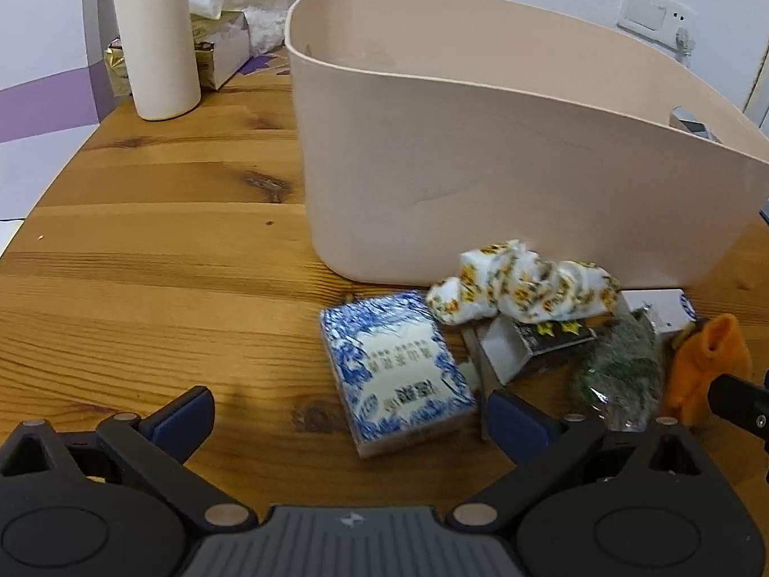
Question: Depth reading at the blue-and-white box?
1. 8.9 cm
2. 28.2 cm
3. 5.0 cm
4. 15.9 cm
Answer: 4. 15.9 cm

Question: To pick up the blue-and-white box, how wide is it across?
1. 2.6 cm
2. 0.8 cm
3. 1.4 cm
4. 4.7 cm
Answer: 4. 4.7 cm

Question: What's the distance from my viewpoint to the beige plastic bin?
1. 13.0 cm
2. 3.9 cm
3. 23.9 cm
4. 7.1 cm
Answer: 1. 13.0 cm

